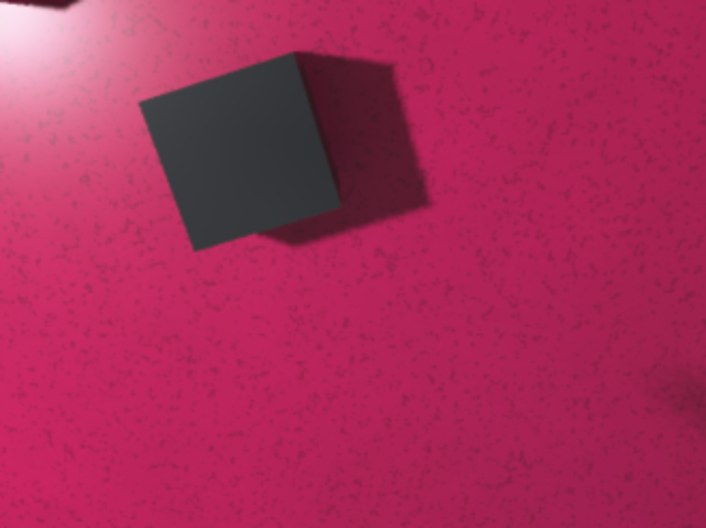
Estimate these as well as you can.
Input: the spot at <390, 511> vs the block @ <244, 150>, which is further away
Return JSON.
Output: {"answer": "spot at <390, 511>"}
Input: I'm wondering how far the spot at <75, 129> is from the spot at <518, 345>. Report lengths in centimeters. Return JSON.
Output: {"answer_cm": 20.9}
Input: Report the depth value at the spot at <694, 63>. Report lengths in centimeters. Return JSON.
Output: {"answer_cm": 31.8}
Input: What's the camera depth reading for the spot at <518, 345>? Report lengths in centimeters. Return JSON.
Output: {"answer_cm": 34.9}
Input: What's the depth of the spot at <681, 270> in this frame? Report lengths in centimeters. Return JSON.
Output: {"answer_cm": 34.2}
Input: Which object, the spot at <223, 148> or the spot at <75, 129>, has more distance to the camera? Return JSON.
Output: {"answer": "spot at <75, 129>"}
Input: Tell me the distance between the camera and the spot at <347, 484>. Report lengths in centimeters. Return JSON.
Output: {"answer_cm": 36.5}
